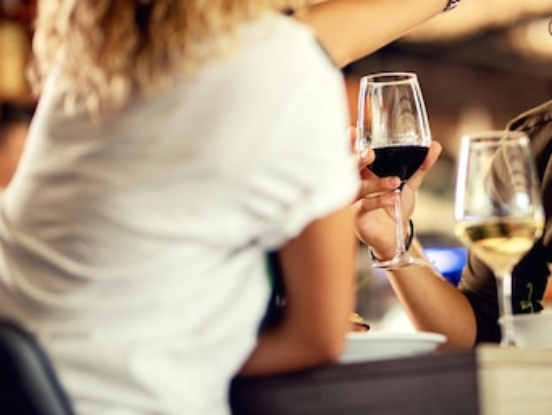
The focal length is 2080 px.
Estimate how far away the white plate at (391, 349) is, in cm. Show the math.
Edge pixels: (343, 348), (445, 341)
Physical span ≈ 9.8 cm
Apparent span = √((445 - 343)² + (348 - 341)²) = 102 px
Distance from the camera = focal length × physical span / apparent span = 2080 × 9.8 / 102 = 199.8 cm
